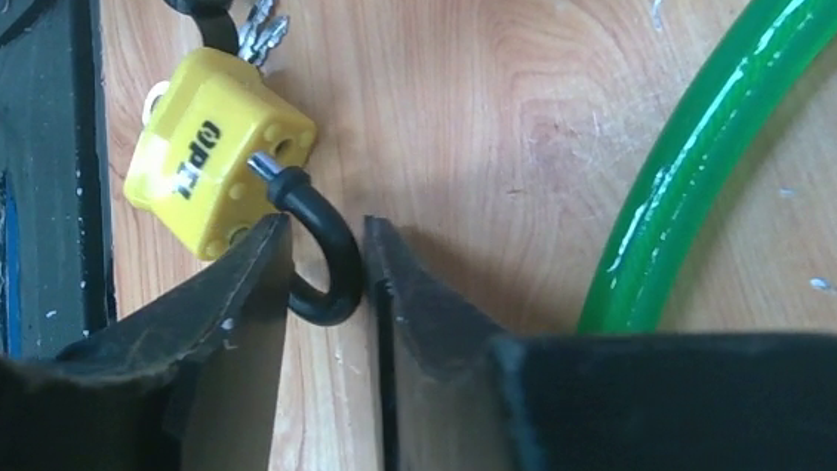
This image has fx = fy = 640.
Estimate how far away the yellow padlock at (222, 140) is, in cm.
16.7
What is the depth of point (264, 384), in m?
0.112
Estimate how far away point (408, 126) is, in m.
0.151
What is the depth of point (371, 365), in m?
0.151
